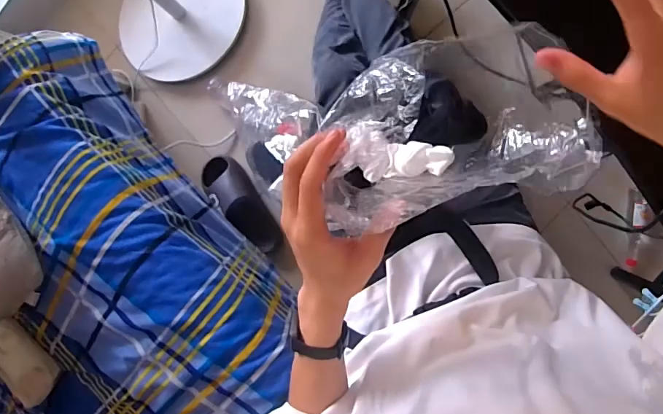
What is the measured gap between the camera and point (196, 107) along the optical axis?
1108 mm

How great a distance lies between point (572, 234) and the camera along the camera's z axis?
114.0 centimetres

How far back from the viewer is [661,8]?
0.612 feet

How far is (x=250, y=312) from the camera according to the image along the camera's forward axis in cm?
67.9

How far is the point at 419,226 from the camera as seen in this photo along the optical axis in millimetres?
576

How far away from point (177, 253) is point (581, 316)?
1.829 feet

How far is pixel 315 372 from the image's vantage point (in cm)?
42.2

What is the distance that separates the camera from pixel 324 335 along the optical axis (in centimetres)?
40.3

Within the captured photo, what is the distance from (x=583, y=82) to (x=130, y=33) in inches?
43.93

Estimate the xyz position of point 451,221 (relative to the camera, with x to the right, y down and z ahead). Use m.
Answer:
(0.154, 0.019, 0.564)

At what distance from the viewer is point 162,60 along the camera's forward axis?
1.038m

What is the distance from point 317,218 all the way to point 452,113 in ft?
0.566

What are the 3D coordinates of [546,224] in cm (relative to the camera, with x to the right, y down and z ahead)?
(60.3, 5.3, 116.3)

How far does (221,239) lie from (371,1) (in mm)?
537

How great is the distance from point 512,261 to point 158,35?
0.982 metres

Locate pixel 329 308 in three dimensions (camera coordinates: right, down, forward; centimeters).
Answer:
(-0.3, 8.9, 38.9)

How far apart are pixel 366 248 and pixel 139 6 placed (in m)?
1.011

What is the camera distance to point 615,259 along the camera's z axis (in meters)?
1.087
